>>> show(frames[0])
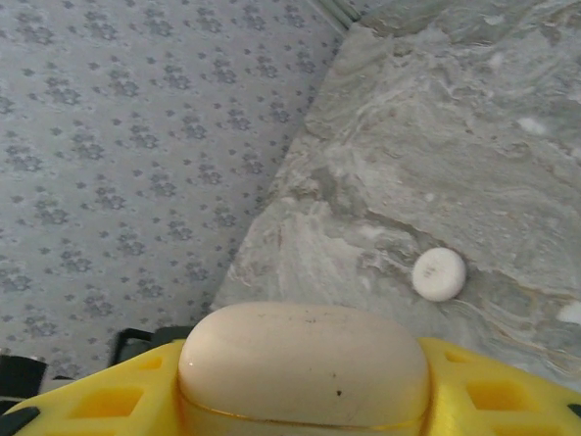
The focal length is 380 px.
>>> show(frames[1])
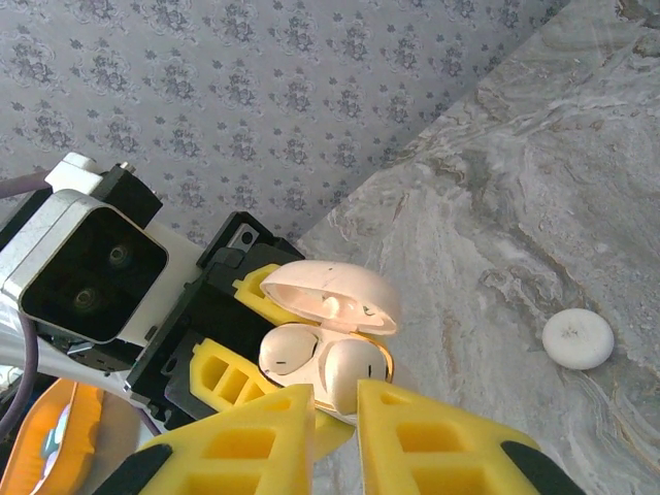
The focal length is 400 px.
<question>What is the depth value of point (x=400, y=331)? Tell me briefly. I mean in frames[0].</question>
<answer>Estimated at 7.6 centimeters.</answer>
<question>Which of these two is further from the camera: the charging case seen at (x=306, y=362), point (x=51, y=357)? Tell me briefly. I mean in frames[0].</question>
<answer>Point (x=51, y=357) is farther.</answer>
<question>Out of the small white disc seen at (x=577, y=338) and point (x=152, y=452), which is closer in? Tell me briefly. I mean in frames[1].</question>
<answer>Going with point (x=152, y=452).</answer>
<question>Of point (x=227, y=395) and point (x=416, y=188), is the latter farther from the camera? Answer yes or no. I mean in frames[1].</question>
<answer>Yes</answer>
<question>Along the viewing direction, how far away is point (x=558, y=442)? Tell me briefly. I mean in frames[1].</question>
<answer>Roughly 29.6 centimeters from the viewpoint.</answer>
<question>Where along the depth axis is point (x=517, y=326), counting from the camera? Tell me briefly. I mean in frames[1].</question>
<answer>Depth: 36.7 centimeters.</answer>
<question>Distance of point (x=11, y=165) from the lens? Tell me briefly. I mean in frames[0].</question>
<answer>Its depth is about 56.3 centimeters.</answer>
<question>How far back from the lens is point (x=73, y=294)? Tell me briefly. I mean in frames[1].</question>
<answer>Approximately 13.1 centimeters.</answer>
